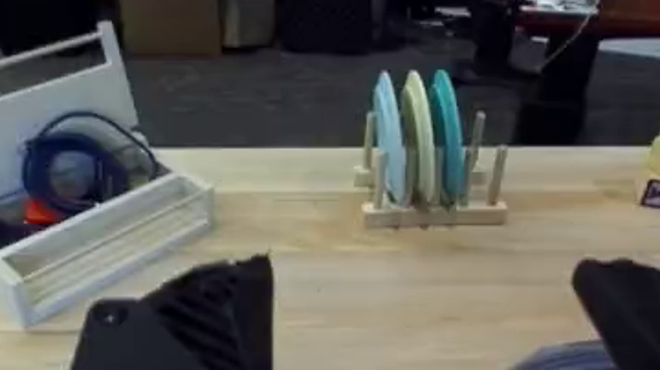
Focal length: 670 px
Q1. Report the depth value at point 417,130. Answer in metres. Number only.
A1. 0.545

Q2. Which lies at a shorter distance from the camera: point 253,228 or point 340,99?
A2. point 253,228

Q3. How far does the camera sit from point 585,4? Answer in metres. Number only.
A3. 1.444

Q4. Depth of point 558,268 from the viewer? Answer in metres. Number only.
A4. 0.554

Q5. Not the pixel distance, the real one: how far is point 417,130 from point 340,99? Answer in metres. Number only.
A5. 2.329

